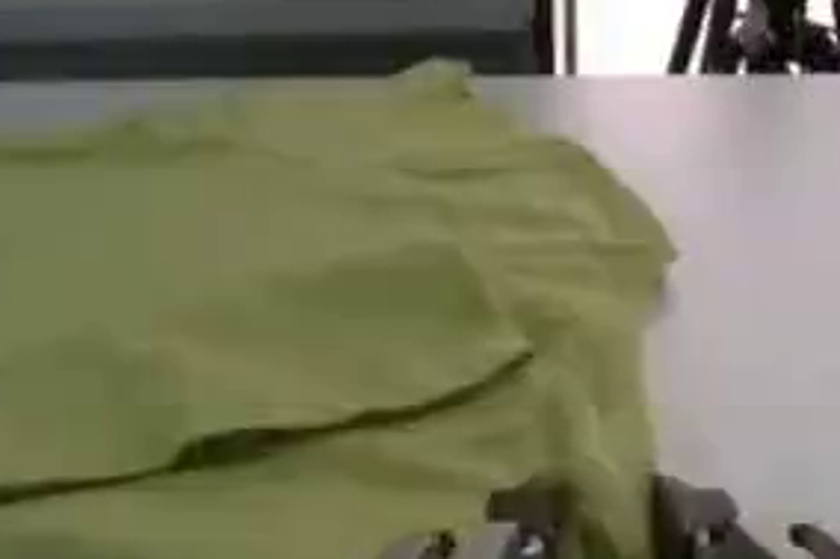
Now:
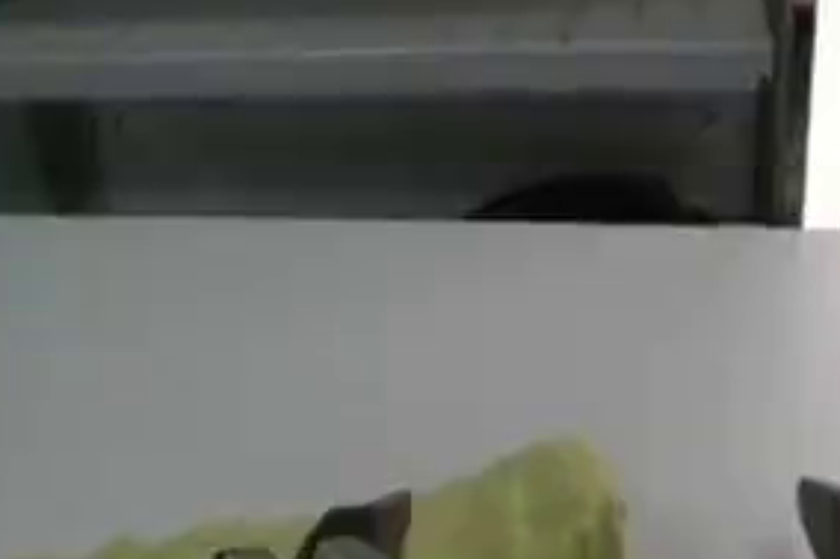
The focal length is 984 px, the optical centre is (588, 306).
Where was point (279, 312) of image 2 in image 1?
[75, 126]
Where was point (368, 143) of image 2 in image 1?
hidden
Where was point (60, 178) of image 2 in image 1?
out of view
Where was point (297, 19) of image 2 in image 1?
out of view
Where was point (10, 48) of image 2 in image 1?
out of view
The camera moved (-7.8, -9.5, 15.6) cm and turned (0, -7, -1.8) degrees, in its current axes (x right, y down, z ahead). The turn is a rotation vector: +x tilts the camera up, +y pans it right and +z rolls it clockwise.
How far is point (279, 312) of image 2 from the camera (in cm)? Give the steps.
Match in image 1: (75, 126)
Lens distortion: small
With the camera's turn undone = (75, 126) rotated by (0, 7, 1.8) degrees = (225, 122)
Parallax in y = 122 - 312 = -190 px
Pixels from centre = 122 - 306 = -184 px
Depth = (focal length * move down - pixels from centre * move ahead) / parallax = (984 * (-9.5) - (-184) * 15.6) / (-190) = (-9348 - (-2870.4)) / (-190) = -6477.6 / (-190) = 34.1 cm
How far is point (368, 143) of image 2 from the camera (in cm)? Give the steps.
Match in image 1: hidden, so can't triangulate
Depth: about 124.9 cm
